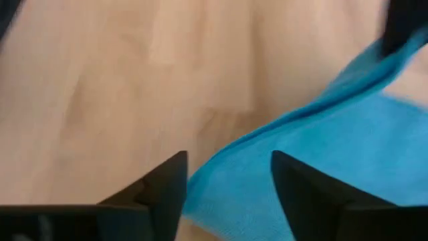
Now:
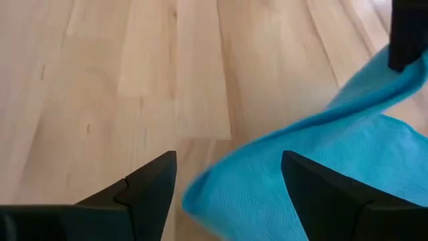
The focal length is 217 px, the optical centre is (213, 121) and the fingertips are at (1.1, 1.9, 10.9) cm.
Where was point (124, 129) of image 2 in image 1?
[152, 96]
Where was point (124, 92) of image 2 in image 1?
[153, 60]
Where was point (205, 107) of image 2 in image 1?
[230, 78]
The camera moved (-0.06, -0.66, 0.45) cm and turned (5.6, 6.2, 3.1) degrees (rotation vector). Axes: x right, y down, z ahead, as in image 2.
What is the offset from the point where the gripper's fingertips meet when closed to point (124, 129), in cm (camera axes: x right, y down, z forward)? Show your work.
Match in image 1: (152, 96)
Lens distortion: small
Corrected for the turn = (152, 96) rotated by (-5.6, -6.2, -3.1) degrees = (125, 121)
Shift in y = 121 − 129 = -8 px, too small to triangulate
Estimated depth ≈ 15.8 cm
Right of the camera = (x − centre x) × depth ÷ focal length = (124 − 213) × 15.8 ÷ 217 = -6.5 cm
Down from the camera = (y − centre y) × depth ÷ focal length = (129 − 121) × 15.8 ÷ 217 = 0.6 cm
From the fingertips = (right, down, depth) − fingertips = (-6.5, 0.6, 15.8) − (1.1, 1.9, 10.9) = (-7.6, -1.3, 4.9) cm
Between the fingers? no
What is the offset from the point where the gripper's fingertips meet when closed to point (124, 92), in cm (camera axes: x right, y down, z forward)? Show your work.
Match in image 1: (153, 60)
Lens distortion: small
Corrected for the turn = (153, 60) rotated by (-5.6, -6.2, -3.1) degrees = (126, 85)
Shift in y = 85 − 92 = -7 px, too small to triangulate
Estimated depth ≈ 17.1 cm
Right of the camera = (x − centre x) × depth ÷ focal length = (124 − 213) × 17.1 ÷ 217 = -7.0 cm
Down from the camera = (y − centre y) × depth ÷ focal length = (92 − 121) × 17.1 ÷ 217 = -2.3 cm
From the fingertips = (right, down, depth) − fingertips = (-7.0, -2.3, 17.1) − (1.1, 1.9, 10.9) = (-8.1, -4.2, 6.2) cm
Between the fingers? no
